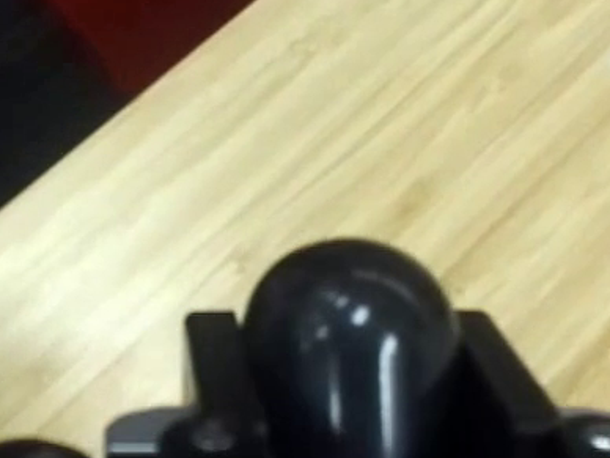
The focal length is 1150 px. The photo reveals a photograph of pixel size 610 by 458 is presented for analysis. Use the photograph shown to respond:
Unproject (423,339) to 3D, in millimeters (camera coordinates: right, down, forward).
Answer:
(16, 15, 161)

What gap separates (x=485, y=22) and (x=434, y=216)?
6.5 centimetres

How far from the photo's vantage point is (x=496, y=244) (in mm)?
363

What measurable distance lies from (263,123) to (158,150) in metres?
0.033

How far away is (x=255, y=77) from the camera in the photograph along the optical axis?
0.341 meters

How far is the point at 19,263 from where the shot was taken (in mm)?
308

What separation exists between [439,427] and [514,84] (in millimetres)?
229

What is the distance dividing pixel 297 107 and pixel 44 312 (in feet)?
0.319

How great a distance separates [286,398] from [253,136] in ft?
0.617

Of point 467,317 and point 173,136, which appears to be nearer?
point 467,317

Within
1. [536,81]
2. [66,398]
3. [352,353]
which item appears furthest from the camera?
[536,81]

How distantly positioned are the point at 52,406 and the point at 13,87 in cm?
105.0

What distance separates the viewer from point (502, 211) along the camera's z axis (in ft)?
1.198

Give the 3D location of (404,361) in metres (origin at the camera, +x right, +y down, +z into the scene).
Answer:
(0.013, 0.018, 0.158)

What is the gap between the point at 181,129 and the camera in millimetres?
330

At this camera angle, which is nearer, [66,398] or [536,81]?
[66,398]

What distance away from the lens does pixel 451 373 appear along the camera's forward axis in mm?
164

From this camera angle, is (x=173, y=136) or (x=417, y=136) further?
(x=417, y=136)

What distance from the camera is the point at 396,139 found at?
35.5 cm

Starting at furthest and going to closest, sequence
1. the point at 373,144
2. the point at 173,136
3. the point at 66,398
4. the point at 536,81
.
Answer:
the point at 536,81 > the point at 373,144 > the point at 173,136 > the point at 66,398

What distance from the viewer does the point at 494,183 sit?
365mm

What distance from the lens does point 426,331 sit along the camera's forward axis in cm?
16.2

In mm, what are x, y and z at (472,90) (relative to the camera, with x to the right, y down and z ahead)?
(50, -43, 367)
